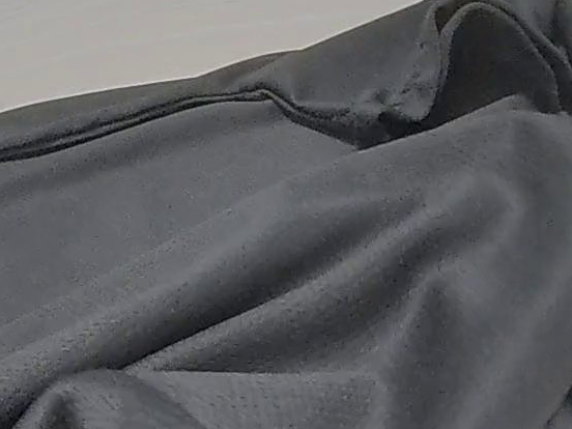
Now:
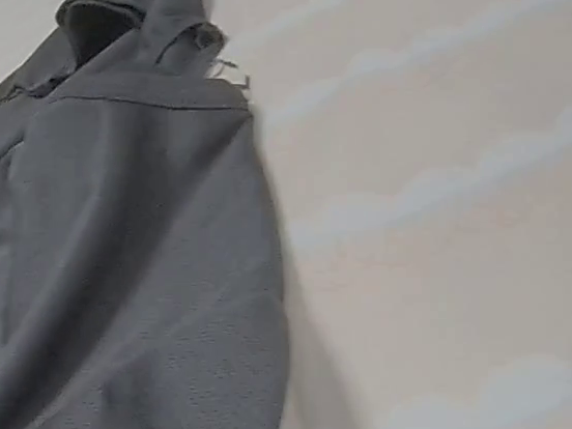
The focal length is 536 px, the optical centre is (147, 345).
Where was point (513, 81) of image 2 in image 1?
out of view
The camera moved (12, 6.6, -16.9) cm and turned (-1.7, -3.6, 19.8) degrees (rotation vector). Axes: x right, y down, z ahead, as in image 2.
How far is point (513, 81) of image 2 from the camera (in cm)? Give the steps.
In image 1: out of view, so can't triangulate
Depth by eye ≈ 15.7 cm
